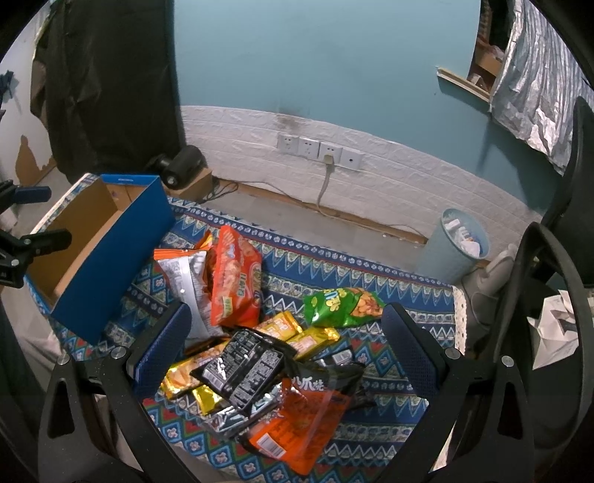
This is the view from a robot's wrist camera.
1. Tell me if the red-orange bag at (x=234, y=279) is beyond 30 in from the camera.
no
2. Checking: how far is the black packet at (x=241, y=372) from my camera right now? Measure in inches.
It's roughly 8.8 in from the lens.
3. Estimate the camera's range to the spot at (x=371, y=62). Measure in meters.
Depth: 0.507 m.
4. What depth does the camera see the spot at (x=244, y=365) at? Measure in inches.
9.1 in from the camera.
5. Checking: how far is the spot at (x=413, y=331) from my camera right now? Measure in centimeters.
Depth: 7.6 cm.
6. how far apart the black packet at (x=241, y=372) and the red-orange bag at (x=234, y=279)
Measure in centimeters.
Looks like 11.9 cm.
